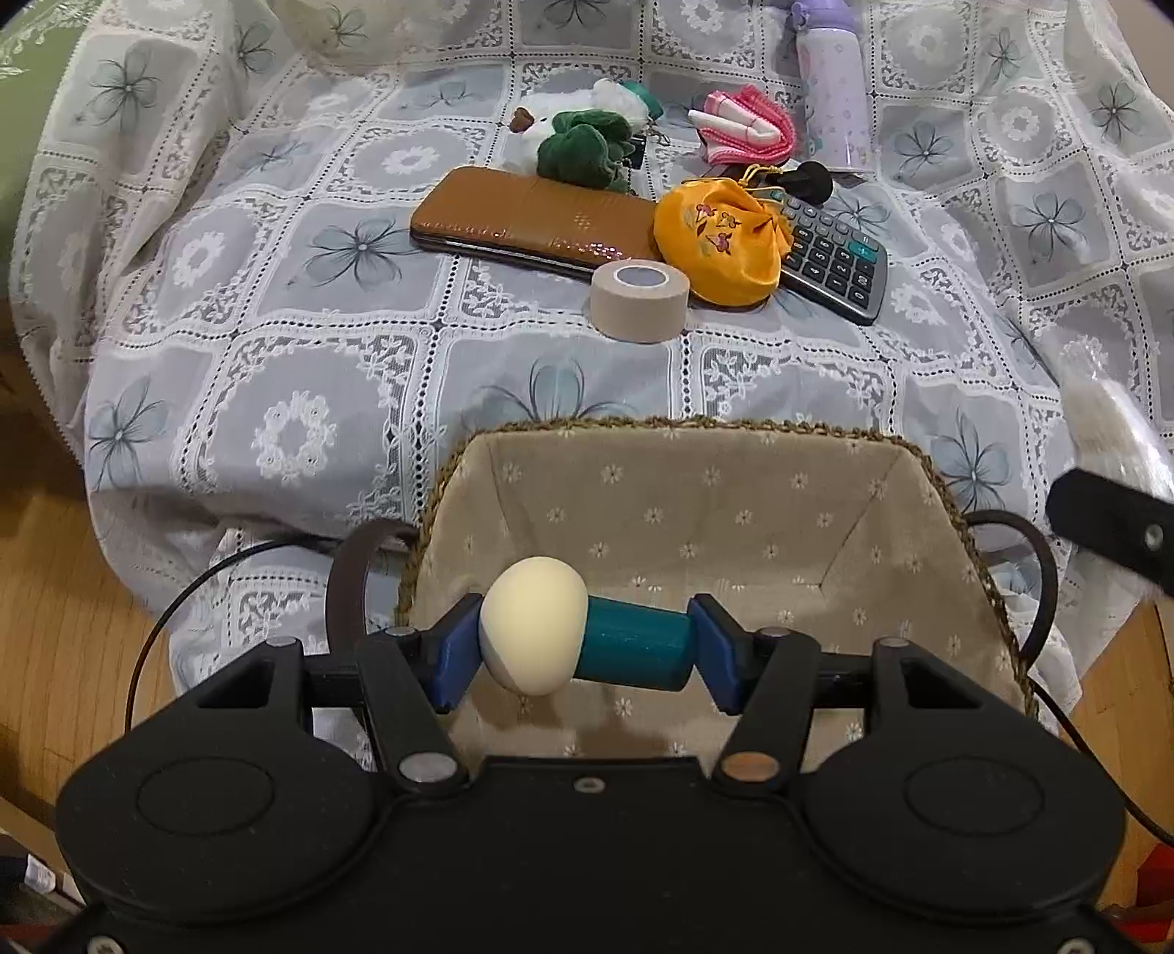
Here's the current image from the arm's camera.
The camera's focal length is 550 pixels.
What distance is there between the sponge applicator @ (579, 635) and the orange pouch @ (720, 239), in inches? 8.7 inches.
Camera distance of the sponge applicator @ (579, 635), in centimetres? 13.1 centimetres.
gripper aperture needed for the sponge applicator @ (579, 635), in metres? 0.026 metres.
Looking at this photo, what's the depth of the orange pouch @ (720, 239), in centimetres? 26.2 centimetres.
